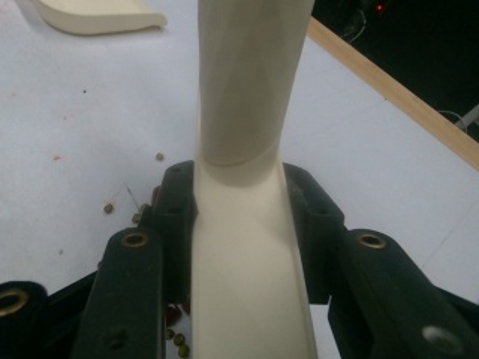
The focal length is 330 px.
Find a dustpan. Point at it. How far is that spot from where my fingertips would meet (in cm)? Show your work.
Where the fingertips would meet: at (233, 198), depth: about 11.2 cm
Dustpan: at (78, 17), depth: about 25.2 cm
Ahead = object depth - fingertip depth = 25.2 - 11.2 = 14.0 cm
Right of the fingertips: about -10.9 cm
Down from the fingertips: about -13.3 cm
Total distance = sqrt(ahead^2 + right^2 + down^2) = sqrt(14.0^2 + (-10.9)^2 + (-13.3)^2) = 22.2 cm
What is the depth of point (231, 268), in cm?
7.8
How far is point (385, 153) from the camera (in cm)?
28.0
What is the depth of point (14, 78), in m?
0.220
